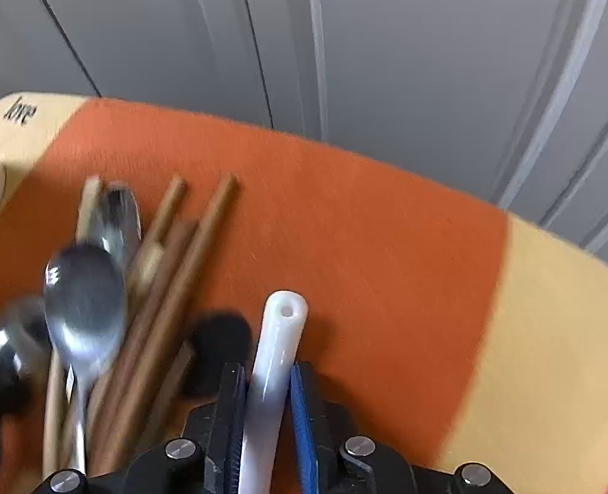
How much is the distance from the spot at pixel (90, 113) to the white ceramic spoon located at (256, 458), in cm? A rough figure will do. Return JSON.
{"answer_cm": 23}

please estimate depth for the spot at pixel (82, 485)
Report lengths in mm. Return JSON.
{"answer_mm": 57}

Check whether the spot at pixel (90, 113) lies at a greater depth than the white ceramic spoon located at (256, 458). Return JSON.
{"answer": true}

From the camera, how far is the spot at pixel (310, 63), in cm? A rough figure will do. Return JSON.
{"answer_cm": 45}

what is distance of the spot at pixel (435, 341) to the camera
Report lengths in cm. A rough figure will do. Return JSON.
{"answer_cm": 13}

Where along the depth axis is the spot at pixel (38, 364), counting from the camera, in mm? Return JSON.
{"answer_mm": 123}

